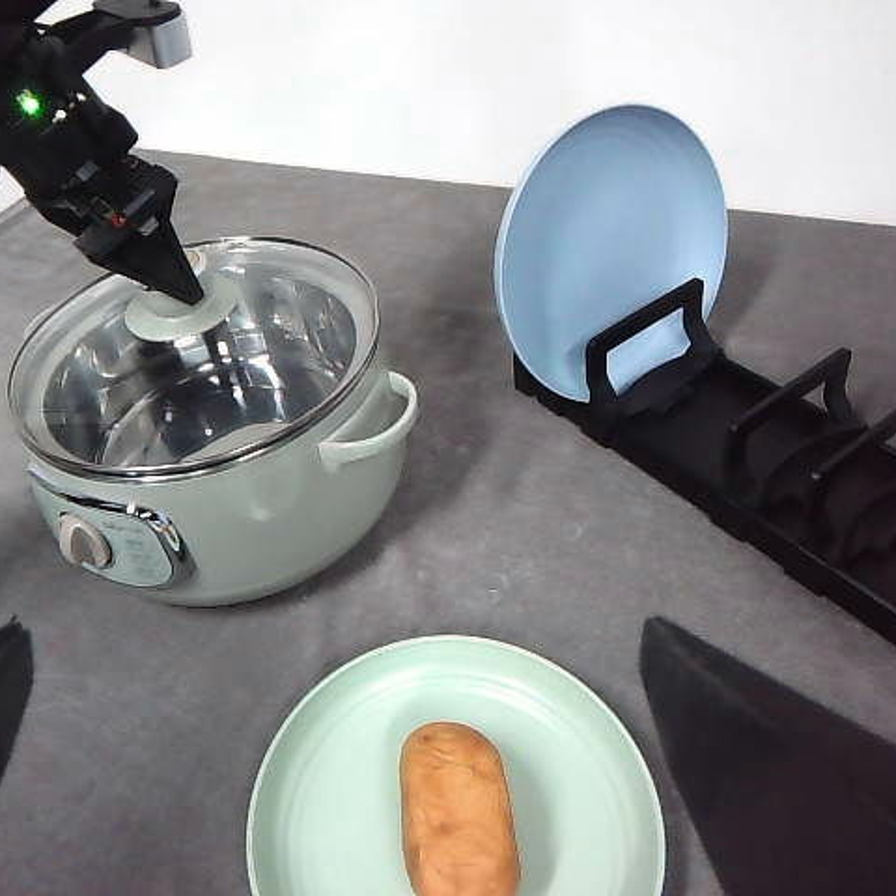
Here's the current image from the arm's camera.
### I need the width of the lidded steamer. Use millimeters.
Probably around 222 mm.

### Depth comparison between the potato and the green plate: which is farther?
The green plate is the more distant one.

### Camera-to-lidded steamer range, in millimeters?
Around 487 mm.

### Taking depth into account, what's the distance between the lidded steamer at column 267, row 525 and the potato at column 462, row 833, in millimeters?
It comes to 191 mm.

